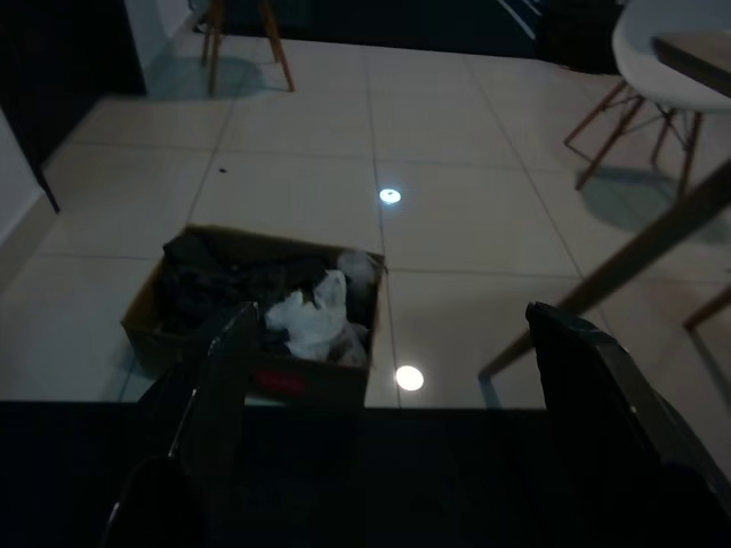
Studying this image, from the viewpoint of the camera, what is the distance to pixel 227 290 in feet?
2.746

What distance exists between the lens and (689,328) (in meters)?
1.169

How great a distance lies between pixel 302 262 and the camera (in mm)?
964

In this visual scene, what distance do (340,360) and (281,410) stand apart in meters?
0.177

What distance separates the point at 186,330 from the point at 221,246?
0.746ft

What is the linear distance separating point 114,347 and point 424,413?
649 millimetres

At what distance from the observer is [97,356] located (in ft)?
3.096

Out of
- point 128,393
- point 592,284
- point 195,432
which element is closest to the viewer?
point 195,432

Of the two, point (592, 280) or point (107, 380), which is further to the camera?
point (107, 380)

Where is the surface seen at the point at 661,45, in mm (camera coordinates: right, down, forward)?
(319, -248, 505)

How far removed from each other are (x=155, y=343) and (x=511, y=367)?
72.5cm

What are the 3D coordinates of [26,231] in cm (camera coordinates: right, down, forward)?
(-82.9, -10.1, 112.4)

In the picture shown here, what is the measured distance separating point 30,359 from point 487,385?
3.048 ft

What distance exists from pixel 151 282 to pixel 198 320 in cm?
14.6

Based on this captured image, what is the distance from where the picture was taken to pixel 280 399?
897 millimetres

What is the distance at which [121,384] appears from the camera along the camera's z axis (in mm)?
905

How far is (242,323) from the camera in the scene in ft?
0.333

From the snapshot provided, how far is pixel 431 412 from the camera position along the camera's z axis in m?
0.928

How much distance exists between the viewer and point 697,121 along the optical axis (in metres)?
1.406

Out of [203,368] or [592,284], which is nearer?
[203,368]

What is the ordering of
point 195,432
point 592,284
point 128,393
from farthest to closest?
point 128,393 → point 592,284 → point 195,432

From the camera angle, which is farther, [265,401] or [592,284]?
[265,401]

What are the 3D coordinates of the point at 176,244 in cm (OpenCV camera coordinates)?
(-38.3, -5.5, 92.7)
